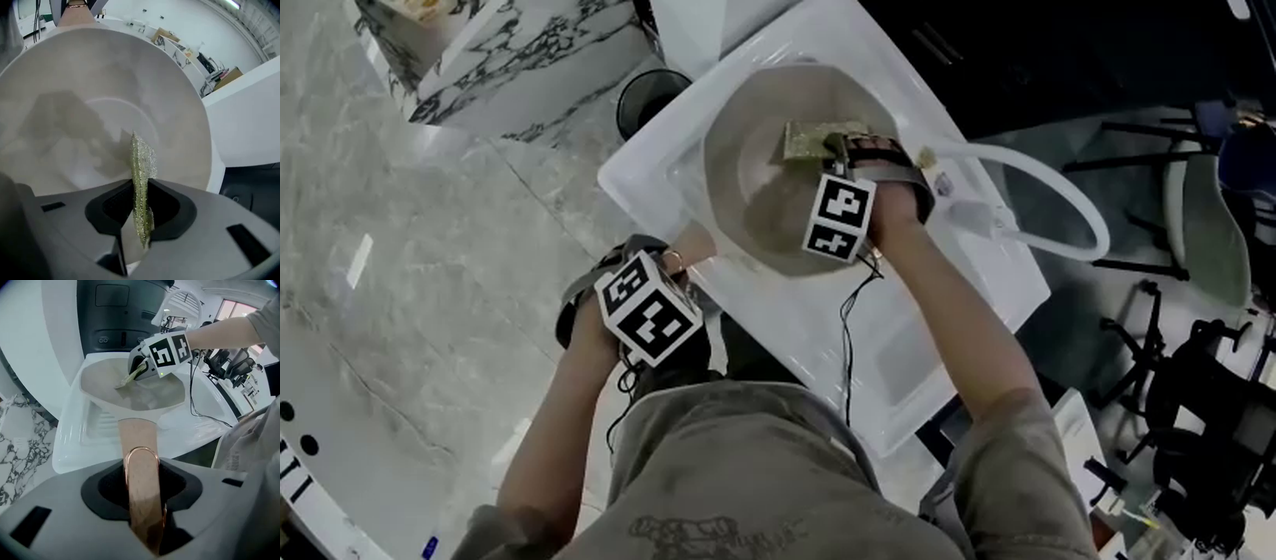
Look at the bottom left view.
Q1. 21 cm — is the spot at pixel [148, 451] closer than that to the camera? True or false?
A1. true

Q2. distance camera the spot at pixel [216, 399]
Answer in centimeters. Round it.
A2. 34 cm

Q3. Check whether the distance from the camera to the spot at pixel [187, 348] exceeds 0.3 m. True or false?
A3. false

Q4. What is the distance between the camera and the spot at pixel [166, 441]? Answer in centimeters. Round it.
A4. 19 cm

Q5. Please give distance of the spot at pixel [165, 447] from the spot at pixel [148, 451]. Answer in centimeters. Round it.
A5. 10 cm

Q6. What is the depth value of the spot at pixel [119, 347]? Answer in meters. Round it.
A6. 0.39 m

